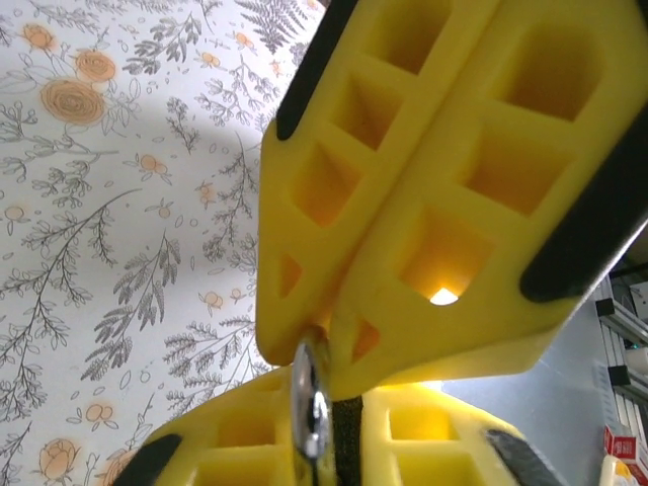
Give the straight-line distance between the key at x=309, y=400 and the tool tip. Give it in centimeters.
3.7
